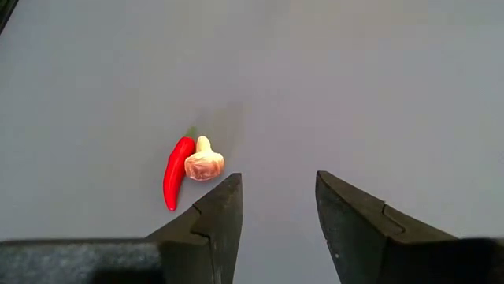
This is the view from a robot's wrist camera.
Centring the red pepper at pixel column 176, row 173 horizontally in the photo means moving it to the right.
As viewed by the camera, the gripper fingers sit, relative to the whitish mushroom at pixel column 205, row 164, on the right.
